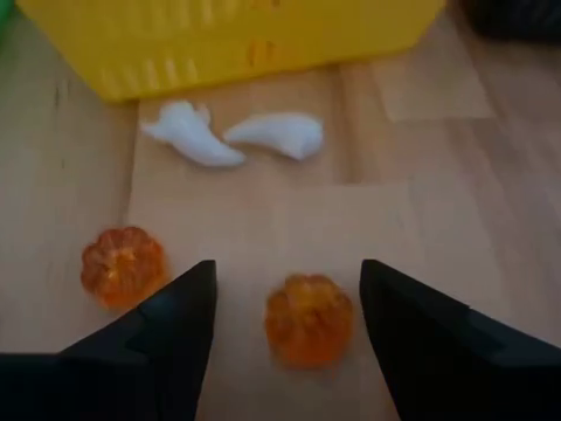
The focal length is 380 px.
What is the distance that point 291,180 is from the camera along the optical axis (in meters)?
0.129

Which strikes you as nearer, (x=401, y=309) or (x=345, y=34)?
(x=401, y=309)

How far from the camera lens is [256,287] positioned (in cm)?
11.1

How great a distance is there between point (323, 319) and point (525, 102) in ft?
0.403

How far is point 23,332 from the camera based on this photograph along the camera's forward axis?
0.099 meters

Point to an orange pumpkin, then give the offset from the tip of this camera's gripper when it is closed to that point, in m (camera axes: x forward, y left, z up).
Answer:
(306, 318), offset (-0.012, -0.005, -0.009)

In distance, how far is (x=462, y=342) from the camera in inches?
2.56

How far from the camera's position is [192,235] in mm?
117

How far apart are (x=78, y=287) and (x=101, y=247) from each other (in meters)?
0.015

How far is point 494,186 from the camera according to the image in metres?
0.135

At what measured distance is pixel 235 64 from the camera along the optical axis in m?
0.136

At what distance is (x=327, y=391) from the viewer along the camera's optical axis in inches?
3.96

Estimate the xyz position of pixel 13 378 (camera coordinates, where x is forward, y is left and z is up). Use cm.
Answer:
(3.4, 2.5, -1.6)

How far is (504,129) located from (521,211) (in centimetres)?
3.4

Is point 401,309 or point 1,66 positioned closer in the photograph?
point 401,309

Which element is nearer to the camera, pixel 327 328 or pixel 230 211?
pixel 327 328

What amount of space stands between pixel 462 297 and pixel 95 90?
136mm

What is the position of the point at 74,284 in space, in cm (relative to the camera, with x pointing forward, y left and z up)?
(10.7, 6.1, -2.2)
